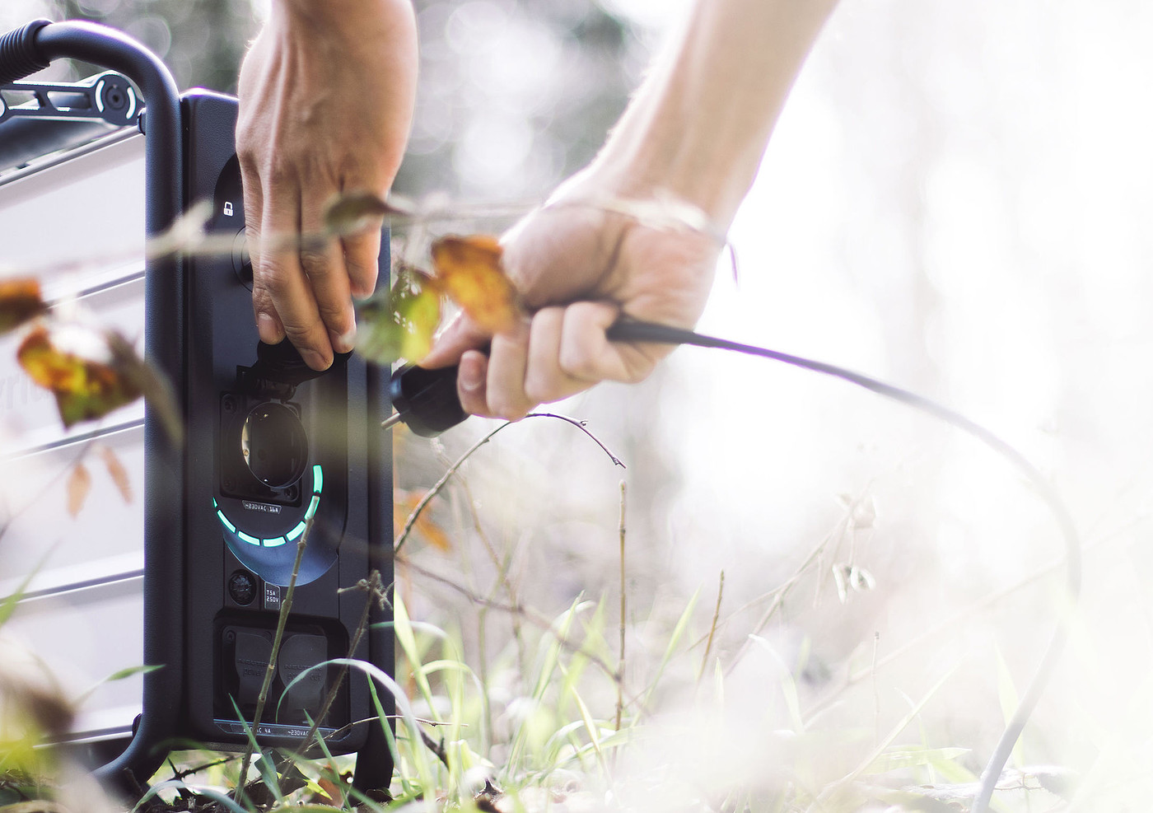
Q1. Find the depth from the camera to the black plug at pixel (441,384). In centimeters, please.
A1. 66.5 centimeters

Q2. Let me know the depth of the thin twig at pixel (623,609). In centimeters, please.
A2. 75.2 centimeters

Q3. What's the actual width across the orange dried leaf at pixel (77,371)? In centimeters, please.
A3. 4.3 centimeters

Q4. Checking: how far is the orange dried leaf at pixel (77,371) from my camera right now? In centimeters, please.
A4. 51.1 centimeters

